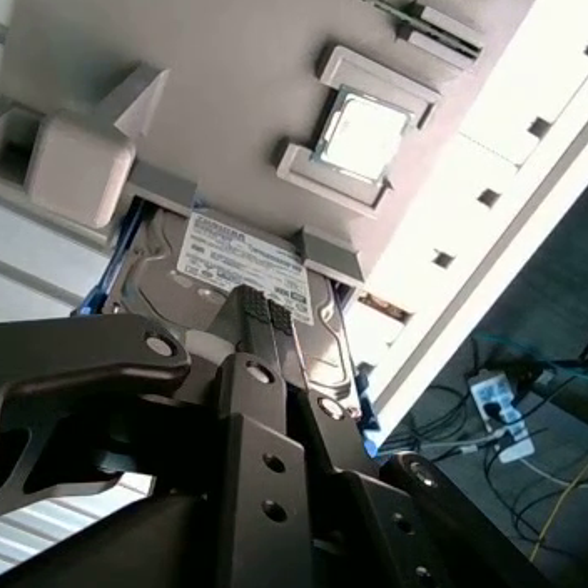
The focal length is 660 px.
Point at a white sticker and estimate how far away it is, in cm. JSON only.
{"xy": [223, 256], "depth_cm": 29.9}
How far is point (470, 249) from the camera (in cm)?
36.7
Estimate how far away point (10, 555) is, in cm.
51.8
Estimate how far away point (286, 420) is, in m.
0.127
